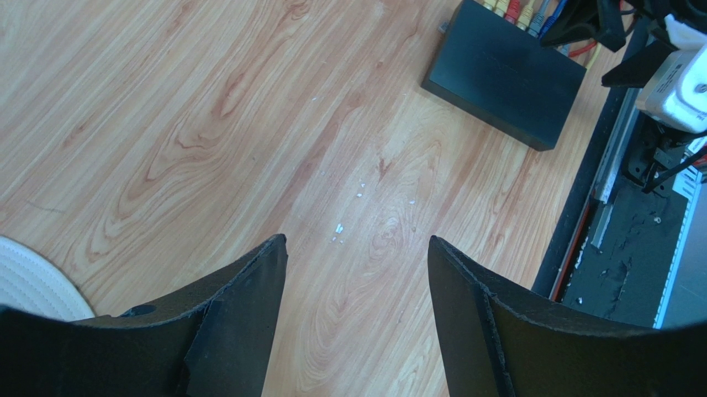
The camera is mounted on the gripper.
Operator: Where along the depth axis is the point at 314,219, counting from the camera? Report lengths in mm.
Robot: 334 millimeters
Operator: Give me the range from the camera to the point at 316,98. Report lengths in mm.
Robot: 353 millimeters
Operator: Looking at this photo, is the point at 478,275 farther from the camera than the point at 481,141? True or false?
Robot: false
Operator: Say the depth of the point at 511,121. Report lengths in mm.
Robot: 374 millimeters
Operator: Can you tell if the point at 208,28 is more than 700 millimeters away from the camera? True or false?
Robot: false
